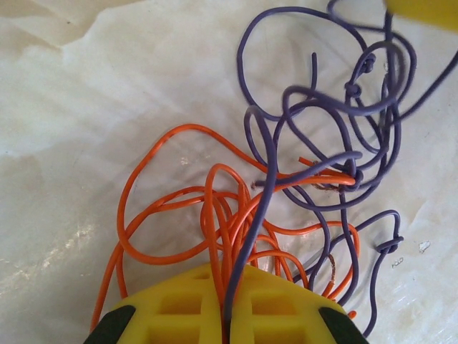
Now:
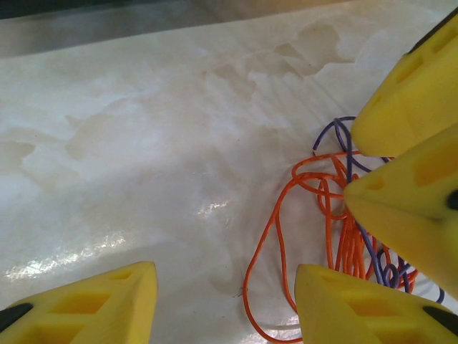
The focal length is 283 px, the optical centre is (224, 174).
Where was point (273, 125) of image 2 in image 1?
[23, 149]
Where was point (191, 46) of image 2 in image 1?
out of view
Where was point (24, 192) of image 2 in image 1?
out of view
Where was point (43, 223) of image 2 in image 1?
out of view
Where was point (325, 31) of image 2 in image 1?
out of view
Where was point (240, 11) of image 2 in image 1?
out of view
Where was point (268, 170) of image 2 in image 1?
[36, 227]
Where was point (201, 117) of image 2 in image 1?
out of view
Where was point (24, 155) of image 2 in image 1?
out of view
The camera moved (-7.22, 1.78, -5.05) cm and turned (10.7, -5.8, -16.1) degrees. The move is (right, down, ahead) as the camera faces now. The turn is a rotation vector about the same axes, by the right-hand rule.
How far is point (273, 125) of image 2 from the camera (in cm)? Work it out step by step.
Match in image 1: (23, 149)
Lens distortion: small
Corrected for the turn = (23, 149) rotated by (-10.7, 5.8, 16.1) degrees = (72, 154)
Parallax in x = 72 - 273 = -201 px
Pixels from centre = 72 - 224 = -152 px
Depth = (focal length * move right - pixels from centre * move ahead) / parallax = (283 * (-7.22) - (-152) * (-5.05)) / (-201) = (-2043.26 - 767.6) / (-201) = -2810.86 / (-201) = 14.0 cm
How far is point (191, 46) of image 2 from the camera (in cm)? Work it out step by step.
Match in image 1: out of view, so can't triangulate
Depth by eye: about 13.6 cm
